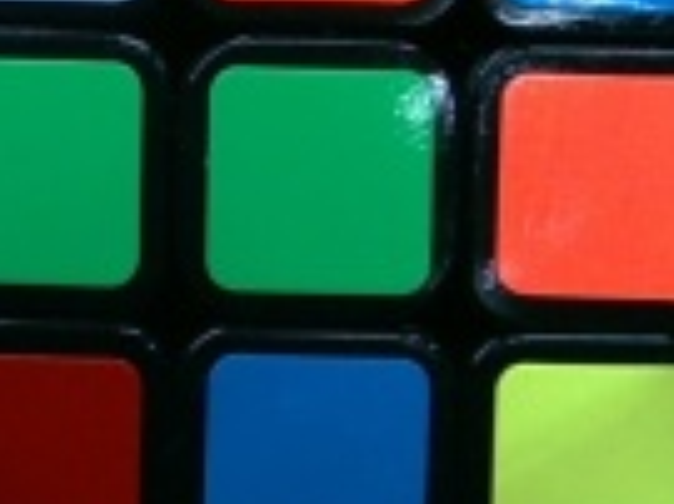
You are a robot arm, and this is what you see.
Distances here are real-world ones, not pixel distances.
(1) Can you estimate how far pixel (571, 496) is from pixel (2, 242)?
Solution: 4.5 cm.
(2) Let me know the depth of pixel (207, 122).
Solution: 7.8 cm.
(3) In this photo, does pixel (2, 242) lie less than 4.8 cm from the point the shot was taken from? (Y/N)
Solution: N.
